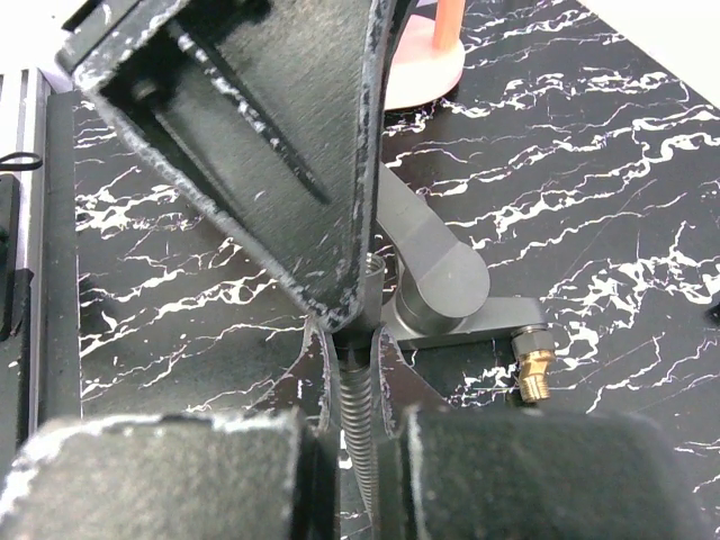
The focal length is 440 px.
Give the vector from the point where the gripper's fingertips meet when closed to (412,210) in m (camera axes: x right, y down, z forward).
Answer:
(0.031, -0.059, 0.123)

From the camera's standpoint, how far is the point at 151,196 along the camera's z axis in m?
0.443

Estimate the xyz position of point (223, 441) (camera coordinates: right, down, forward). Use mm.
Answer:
(-13, 16, 41)

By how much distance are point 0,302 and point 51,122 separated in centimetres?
26.4

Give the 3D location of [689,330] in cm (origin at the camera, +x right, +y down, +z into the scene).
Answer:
(26.2, 4.5, 35.2)

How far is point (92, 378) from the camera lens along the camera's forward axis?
340 mm

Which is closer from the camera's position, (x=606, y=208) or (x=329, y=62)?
(x=329, y=62)

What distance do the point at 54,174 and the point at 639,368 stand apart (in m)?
0.585

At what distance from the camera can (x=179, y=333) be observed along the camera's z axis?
36.0 cm

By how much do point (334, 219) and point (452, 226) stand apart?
0.322 metres

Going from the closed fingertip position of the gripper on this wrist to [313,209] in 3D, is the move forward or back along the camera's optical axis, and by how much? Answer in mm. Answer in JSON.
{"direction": "back", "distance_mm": 43}

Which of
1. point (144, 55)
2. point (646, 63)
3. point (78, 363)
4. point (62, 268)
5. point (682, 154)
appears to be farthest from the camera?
point (646, 63)

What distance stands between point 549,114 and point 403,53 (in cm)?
18.5

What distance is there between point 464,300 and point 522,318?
0.248 ft

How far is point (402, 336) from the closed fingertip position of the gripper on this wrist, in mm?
176

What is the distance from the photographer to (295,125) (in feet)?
0.330

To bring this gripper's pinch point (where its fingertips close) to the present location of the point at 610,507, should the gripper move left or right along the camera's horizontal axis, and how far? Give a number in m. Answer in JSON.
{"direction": "right", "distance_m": 0.018}

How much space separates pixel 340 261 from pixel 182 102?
52 mm

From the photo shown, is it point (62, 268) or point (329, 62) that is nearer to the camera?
point (329, 62)

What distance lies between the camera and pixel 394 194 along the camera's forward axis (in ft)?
0.885

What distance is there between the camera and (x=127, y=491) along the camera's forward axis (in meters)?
0.031

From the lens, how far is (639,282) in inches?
14.84

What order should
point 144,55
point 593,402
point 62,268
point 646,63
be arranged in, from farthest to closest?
point 646,63
point 62,268
point 593,402
point 144,55

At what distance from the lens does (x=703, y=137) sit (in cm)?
47.5

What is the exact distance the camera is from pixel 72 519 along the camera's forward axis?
30 mm

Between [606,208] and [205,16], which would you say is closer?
[205,16]

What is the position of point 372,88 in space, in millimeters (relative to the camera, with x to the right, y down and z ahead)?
(2, -40, 95)
